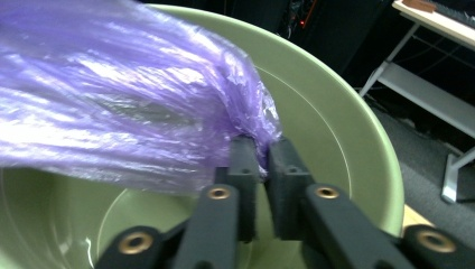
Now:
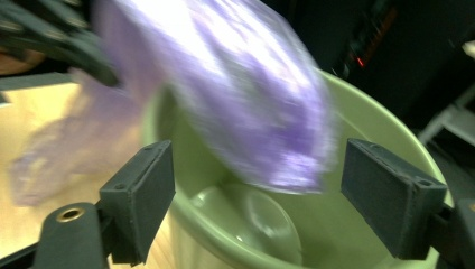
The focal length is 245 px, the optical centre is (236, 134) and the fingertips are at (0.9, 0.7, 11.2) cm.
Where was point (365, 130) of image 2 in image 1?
[304, 91]
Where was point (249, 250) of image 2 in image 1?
out of view
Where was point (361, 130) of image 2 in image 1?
[299, 91]
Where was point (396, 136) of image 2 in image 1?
[335, 93]
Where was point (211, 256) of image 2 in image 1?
out of view
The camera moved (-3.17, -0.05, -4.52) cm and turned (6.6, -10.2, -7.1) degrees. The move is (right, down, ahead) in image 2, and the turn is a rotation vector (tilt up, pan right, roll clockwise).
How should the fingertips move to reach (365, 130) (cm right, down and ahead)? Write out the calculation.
Match in image 1: (304, 91)
Lens distortion: small
With the camera's turn undone = (304, 91) rotated by (-6.6, 10.2, 7.1) degrees = (356, 130)
Parallax in x = 356 - 365 = -9 px, too small to triangulate
Depth ≈ 24.2 cm
Right of the camera = (x - centre x) * depth / focal length = (365 - 236) * 24.2 / 245 = 12.7 cm
Down from the camera = (y - centre y) * depth / focal length = (130 - 134) * 24.2 / 245 = -0.4 cm
Offset = (right, down, depth) - fingertips = (12.7, -0.4, 24.2) - (0.9, 0.7, 11.2) = (11.8, -1.1, 13.0) cm
Between the fingers? no
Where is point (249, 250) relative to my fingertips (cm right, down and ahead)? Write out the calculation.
Match in image 1: out of view, so can't triangulate
Depth ≈ 10.5 cm
Right of the camera = (x - centre x) * depth / focal length = (249 - 236) * 10.5 / 245 = 0.6 cm
Down from the camera = (y - centre y) * depth / focal length = (250 - 134) * 10.5 / 245 = 5.0 cm
Offset = (right, down, depth) - fingertips = (0.6, 5.0, 10.5) - (0.9, 0.7, 11.2) = (-0.3, 4.3, -0.7) cm
Between the fingers? no
